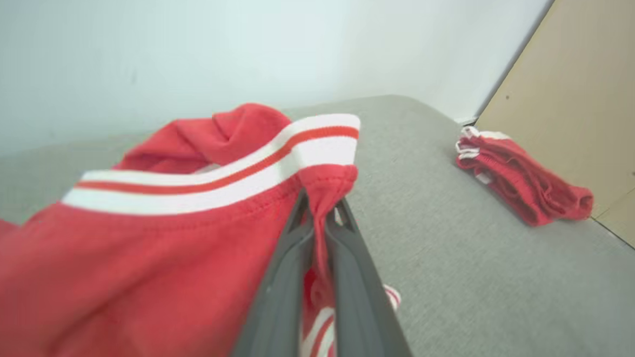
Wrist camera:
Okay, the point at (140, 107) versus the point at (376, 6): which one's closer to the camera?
the point at (140, 107)

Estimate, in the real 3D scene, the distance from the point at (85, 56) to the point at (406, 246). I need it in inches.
approximately 17.7 inches

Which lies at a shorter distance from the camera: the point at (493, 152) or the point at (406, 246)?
the point at (406, 246)

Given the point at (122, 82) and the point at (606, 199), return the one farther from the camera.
the point at (606, 199)

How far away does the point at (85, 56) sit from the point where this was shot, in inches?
approximately 12.8 inches

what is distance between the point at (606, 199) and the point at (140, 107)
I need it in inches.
approximately 53.4 inches

